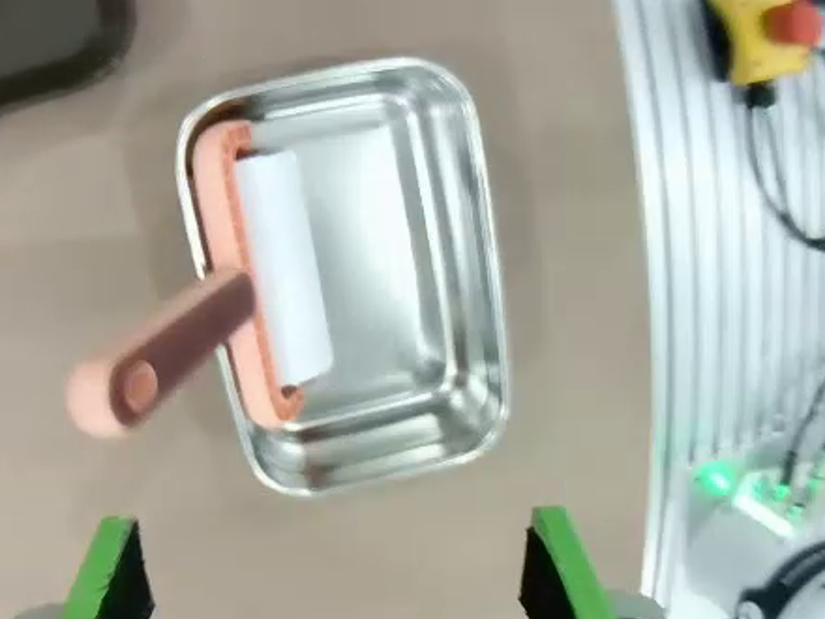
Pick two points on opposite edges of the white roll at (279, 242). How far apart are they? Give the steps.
True size ≈ 10.0 cm
Edges: (264, 155), (305, 380)
Size in pixels = √((305 - 264)² + (380 - 155)²) = 229 px
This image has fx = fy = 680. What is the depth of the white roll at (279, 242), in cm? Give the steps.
Depth = focal length · true size / size in pixels = 680 · 10.0 / 229 = 29.7 cm
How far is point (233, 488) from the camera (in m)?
0.37
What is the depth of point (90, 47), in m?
0.29
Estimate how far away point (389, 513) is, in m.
0.39
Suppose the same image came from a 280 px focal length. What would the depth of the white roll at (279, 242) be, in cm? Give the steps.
Depth = focal length · true size / size in pixels = 280 · 10.0 / 229 = 12.2 cm
